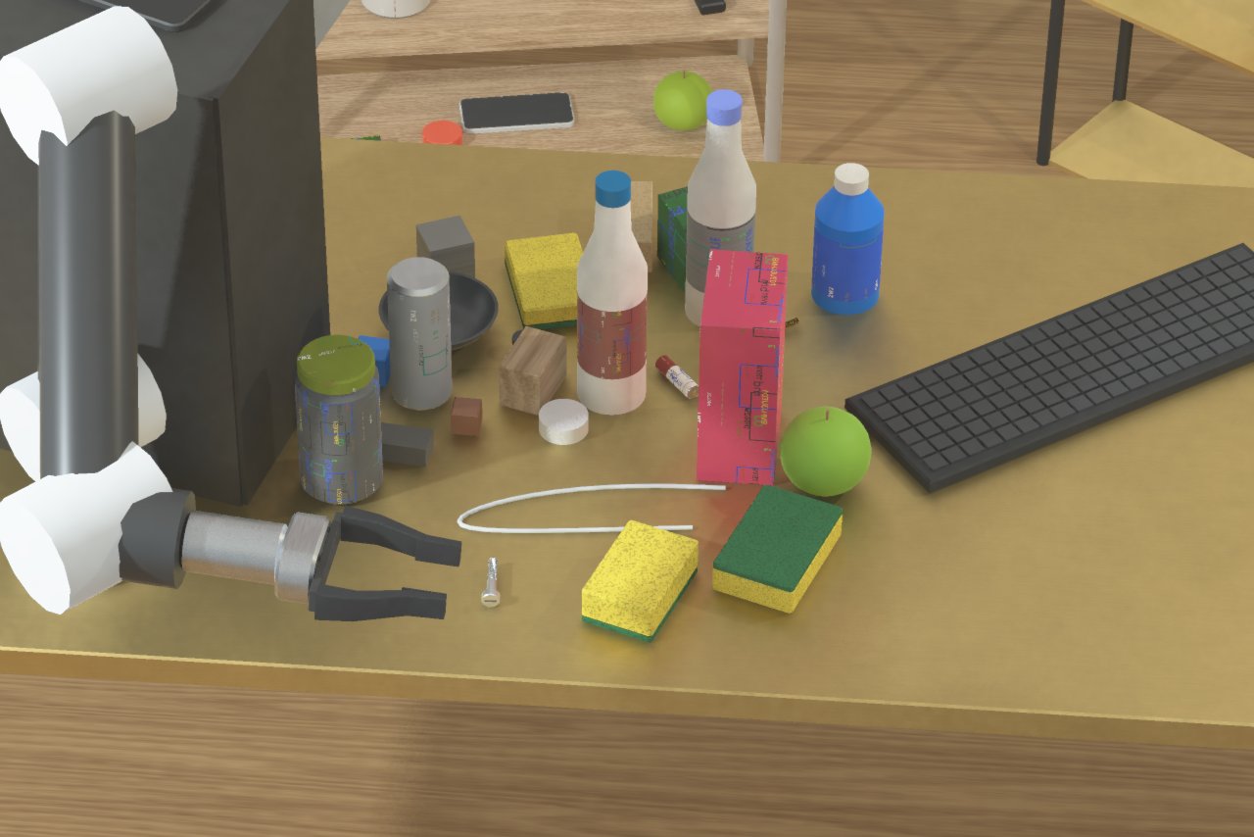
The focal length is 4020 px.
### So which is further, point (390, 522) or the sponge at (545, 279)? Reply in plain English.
From the camera's viewpoint, the farther of point (390, 522) and the sponge at (545, 279) is the sponge at (545, 279).

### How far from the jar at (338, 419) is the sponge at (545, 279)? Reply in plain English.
The direct distance between the sponge at (545, 279) and the jar at (338, 419) works out to 0.33 meters.

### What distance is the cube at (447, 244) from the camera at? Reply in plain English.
The camera is separated from the cube at (447, 244) by 3.60 meters.

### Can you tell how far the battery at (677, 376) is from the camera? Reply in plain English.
From the lens, the battery at (677, 376) is about 3.50 meters away.

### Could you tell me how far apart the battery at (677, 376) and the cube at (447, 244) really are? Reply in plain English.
The direct distance between the battery at (677, 376) and the cube at (447, 244) works out to 0.25 meters.

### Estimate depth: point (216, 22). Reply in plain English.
Point (216, 22) has a depth from the camera of 3.20 meters.

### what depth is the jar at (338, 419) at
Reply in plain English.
In this image, the depth of the jar at (338, 419) is roughly 3.32 meters.

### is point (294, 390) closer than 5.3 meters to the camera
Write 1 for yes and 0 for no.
1

